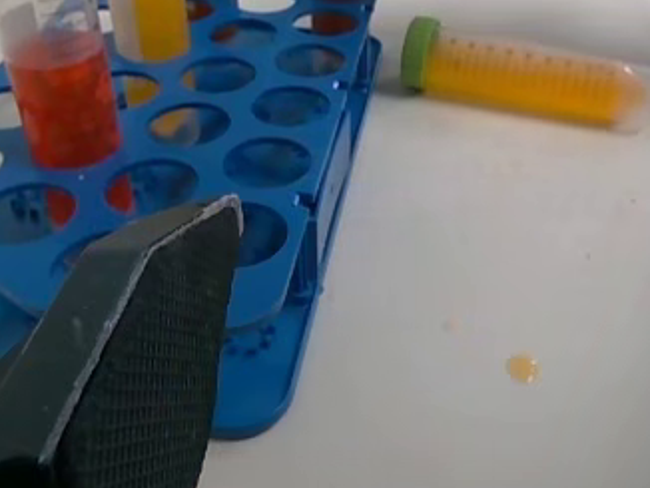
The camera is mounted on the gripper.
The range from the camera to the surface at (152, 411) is 7.7 centimeters.
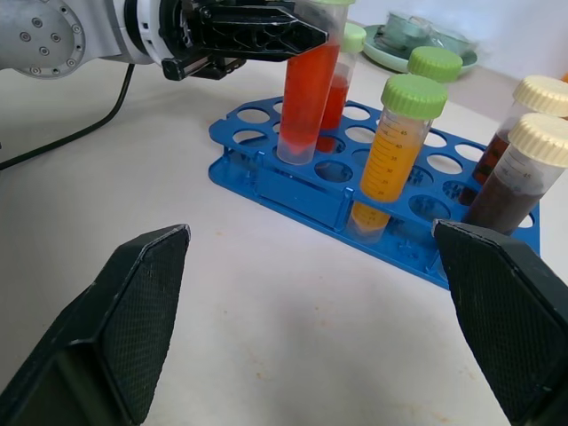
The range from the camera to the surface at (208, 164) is 31.1 centimeters.
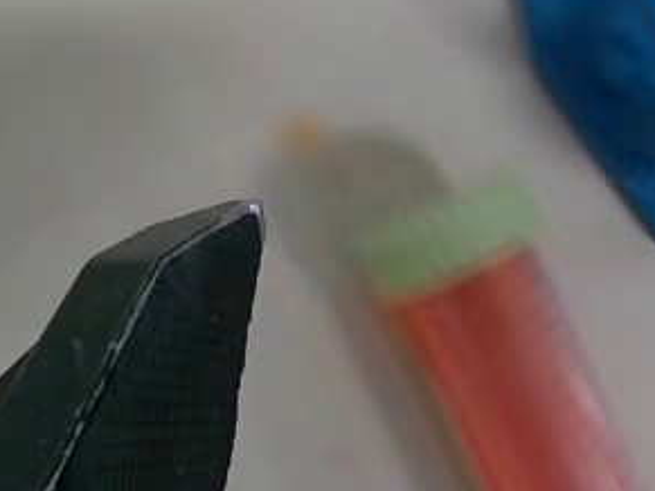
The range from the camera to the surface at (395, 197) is 18.5 centimeters.
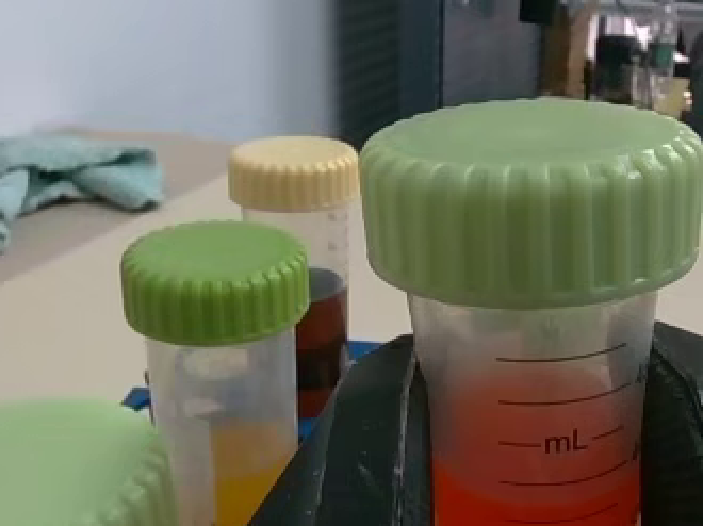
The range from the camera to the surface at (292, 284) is 15.5 centimeters.
